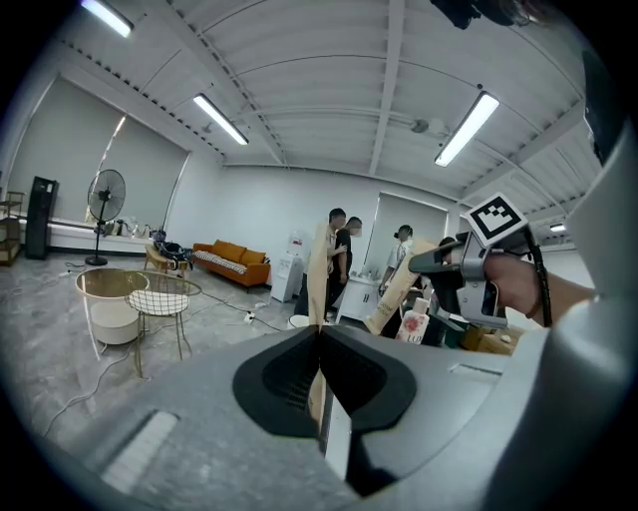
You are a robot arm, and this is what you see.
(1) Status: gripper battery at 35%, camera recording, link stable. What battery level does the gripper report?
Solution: The gripper reports a battery level of 35%.
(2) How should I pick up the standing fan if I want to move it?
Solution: Unplug it, then hold its pole.
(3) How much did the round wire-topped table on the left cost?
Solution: Can't tell from a photo.
(4) How far back from the lens is the point at (400, 168)? Tell me briefly.
Solution: About 2.43 m.
(5) Distance of the point at (422, 186) from the lens? Answer in a sentence.
Solution: It's about 2.46 m away.
(6) Could you estimate how far the point at (413, 324) is from the camera? Answer in a sentence.
Solution: It's roughly 0.28 m from the lens.
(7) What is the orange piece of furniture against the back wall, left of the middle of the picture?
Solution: It is a sofa with cushions on it.
